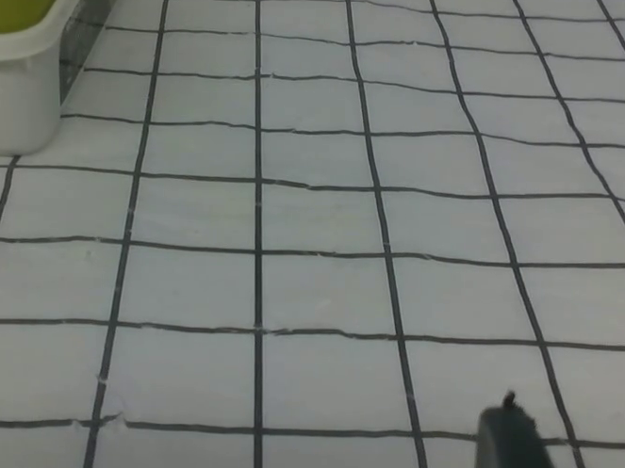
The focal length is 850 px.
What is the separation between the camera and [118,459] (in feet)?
0.95

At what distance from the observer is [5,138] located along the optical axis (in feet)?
1.34

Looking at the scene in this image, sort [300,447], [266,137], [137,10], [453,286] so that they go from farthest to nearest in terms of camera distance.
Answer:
[137,10] → [266,137] → [453,286] → [300,447]

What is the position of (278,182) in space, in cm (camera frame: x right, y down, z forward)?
(-1.7, -2.5, 41.5)

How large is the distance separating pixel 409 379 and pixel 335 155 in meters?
0.15

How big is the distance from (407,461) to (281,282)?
99 millimetres

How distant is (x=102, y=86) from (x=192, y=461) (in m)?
0.26

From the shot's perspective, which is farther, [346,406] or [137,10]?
[137,10]

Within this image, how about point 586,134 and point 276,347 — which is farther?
point 586,134

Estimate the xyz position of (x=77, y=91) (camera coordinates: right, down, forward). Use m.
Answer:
(-0.129, -0.079, 0.470)

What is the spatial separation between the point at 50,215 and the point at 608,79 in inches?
12.74

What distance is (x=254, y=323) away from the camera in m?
0.34

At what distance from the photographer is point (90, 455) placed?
0.950 ft

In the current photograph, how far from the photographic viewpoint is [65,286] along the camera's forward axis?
0.35 metres

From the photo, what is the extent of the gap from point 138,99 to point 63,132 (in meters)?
0.05

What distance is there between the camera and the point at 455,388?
320mm

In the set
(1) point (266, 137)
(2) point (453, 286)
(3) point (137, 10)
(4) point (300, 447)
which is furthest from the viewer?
(3) point (137, 10)

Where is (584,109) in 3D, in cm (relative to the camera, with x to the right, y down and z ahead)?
(14.9, -6.8, 48.0)

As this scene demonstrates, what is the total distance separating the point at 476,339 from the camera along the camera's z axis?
0.34 metres

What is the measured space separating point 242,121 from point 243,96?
0.03 metres

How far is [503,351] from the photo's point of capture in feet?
1.10

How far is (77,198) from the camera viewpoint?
39.8 centimetres

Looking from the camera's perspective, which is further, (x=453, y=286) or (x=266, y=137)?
(x=266, y=137)
